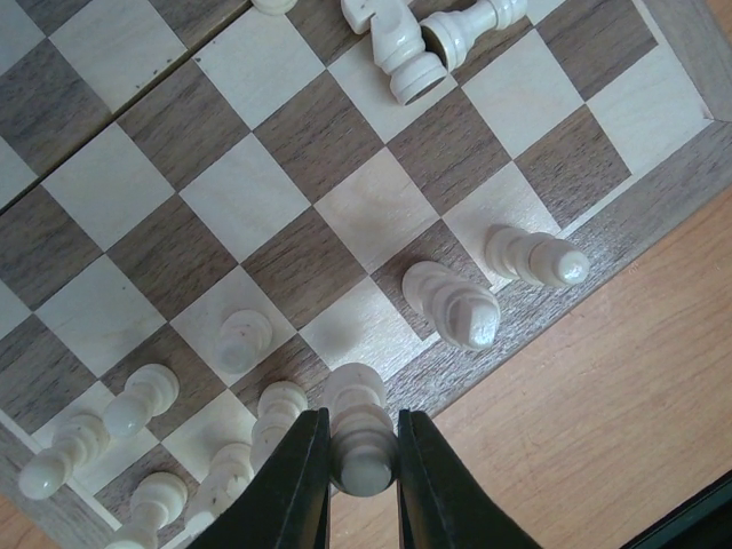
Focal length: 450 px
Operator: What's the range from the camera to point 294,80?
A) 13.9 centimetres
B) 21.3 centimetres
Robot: A
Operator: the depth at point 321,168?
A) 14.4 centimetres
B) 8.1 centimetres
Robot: A
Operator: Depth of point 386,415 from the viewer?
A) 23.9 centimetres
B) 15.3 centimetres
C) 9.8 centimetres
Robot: C
